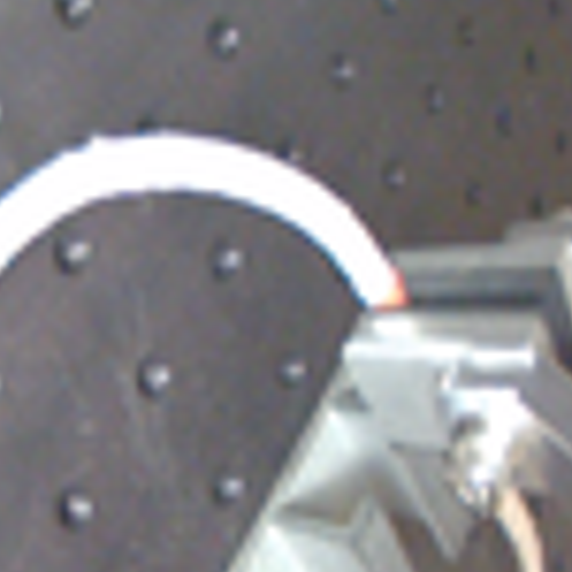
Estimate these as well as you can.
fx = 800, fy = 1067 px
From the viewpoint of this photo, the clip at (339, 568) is 15.4 centimeters away.
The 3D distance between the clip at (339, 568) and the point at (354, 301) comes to 4.9 centimeters.
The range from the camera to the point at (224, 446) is 15.8 centimeters.
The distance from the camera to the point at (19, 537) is 12.9 centimeters.
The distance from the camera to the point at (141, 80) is 14.8 centimeters.
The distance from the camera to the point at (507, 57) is 23.2 centimeters.
